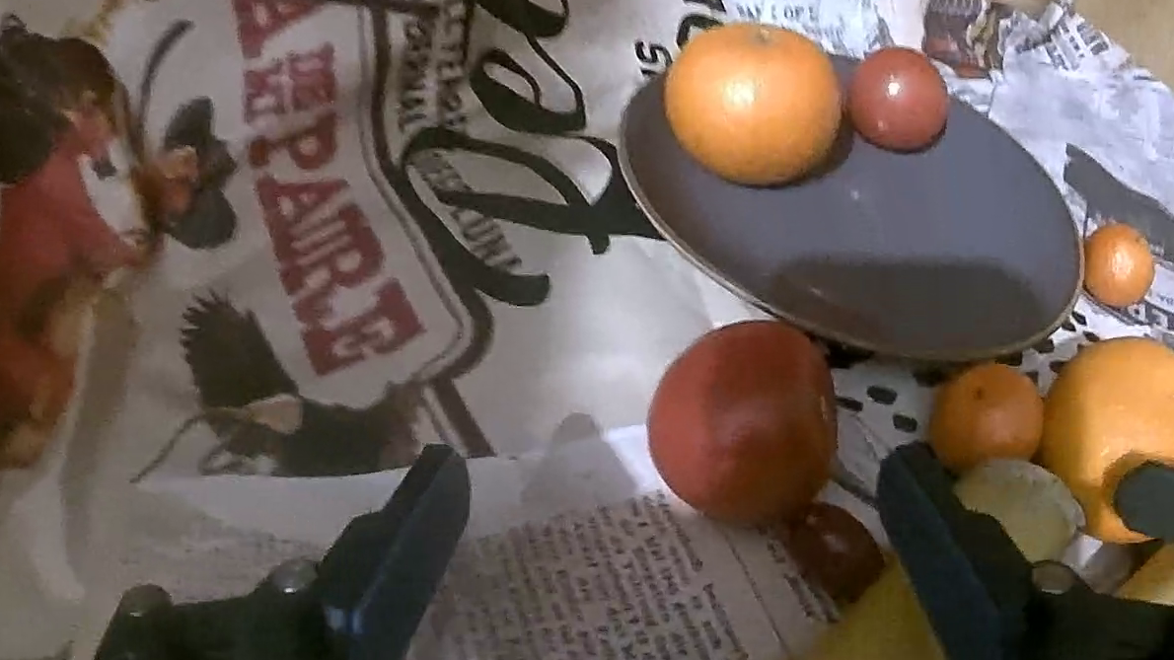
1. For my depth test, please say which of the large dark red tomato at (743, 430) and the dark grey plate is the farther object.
The dark grey plate is farther.
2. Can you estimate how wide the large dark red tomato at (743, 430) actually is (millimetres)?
About 43 millimeters.
